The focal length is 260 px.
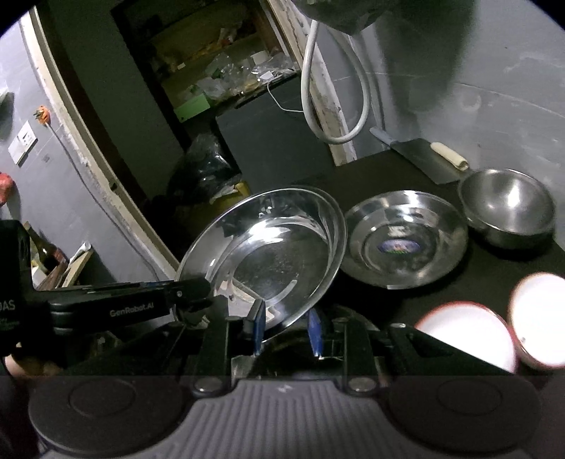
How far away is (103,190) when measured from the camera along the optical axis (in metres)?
0.687

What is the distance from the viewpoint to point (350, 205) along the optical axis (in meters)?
0.378

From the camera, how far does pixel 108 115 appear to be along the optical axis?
1.100 metres

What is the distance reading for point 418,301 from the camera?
224 millimetres

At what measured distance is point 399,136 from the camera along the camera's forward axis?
547mm

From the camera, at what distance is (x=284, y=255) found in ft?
0.697

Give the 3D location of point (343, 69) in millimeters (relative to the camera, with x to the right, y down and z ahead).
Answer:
(146, -444, 549)

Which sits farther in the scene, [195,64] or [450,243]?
[195,64]

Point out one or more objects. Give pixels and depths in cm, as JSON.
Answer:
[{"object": "steel bowl", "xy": [507, 212], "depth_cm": 22.1}]

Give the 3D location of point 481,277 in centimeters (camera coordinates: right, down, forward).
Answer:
(19.5, 3.4, 20.8)

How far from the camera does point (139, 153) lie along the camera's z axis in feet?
4.335

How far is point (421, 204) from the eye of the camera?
28.5cm

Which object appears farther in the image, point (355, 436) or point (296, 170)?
point (296, 170)

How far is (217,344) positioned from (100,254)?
999 mm

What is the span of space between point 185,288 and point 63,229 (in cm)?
94.0

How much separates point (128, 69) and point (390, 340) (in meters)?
1.935

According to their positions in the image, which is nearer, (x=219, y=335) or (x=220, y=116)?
(x=219, y=335)

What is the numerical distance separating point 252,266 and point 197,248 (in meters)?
0.056
